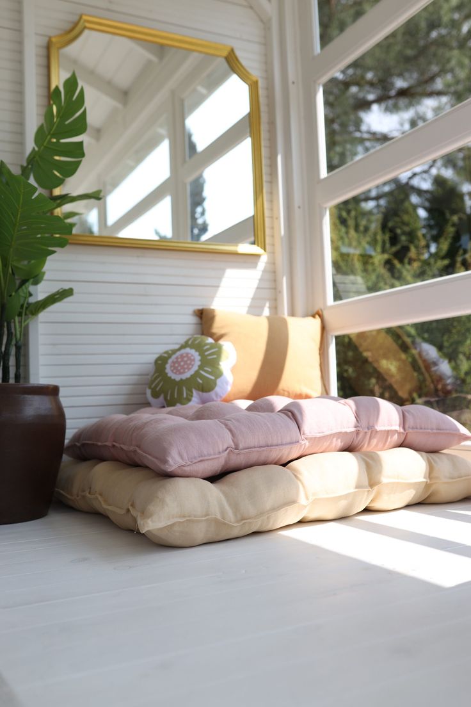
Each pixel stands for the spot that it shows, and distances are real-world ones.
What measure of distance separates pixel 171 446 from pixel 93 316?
4.86ft

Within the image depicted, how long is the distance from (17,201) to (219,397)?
1.11 meters

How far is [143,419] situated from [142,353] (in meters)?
1.09

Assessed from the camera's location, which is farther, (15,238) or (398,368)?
(398,368)

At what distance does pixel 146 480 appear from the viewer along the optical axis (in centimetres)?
175

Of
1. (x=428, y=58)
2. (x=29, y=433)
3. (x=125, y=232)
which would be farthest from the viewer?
(x=125, y=232)

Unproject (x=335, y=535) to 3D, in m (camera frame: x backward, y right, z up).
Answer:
(-1.70, 0.25, -0.46)

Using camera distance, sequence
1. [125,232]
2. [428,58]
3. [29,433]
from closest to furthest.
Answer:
[29,433] → [428,58] → [125,232]

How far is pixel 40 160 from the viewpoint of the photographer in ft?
8.26

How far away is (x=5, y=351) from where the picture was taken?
92.5 inches

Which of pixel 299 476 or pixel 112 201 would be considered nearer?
pixel 299 476

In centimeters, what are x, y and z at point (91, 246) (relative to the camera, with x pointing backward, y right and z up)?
(-304, -66, 49)

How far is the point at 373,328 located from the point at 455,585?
182cm

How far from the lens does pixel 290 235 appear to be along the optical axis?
3.43 metres

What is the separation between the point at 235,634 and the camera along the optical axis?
1.03 m

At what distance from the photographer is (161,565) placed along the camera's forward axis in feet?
4.84

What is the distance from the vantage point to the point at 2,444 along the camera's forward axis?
2.06 m

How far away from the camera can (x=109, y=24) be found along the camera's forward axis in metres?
3.13

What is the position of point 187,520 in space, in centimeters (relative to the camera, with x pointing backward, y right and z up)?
(-159, -11, -40)

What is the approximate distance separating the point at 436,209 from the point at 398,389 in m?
0.75

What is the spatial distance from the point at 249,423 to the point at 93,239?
151 cm

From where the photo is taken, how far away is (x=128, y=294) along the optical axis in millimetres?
3117
